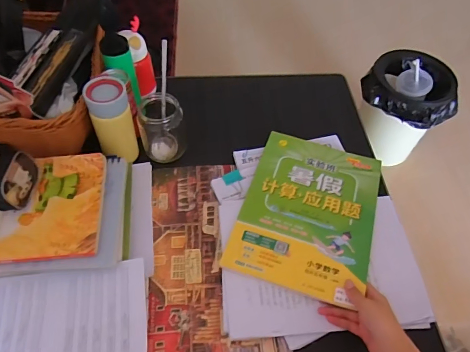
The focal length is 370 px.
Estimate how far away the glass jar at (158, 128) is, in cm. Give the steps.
Edges: (158, 91), (166, 163)
Real size: about 12.9 cm
Apparent size = sqrt((166 - 158)^2 + (163 - 91)^2) = 72 px
Distance from the camera = focal length * real size / apparent size = 370 * 12.9 / 72 = 66.3 cm
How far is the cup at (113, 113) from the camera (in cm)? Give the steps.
Edges: (106, 75), (129, 162)
Real size: about 15.4 cm
Apparent size = sqrt((129 - 106)^2 + (162 - 75)^2) = 90 px
Distance from the camera = focal length * real size / apparent size = 370 * 15.4 / 90 = 63.3 cm
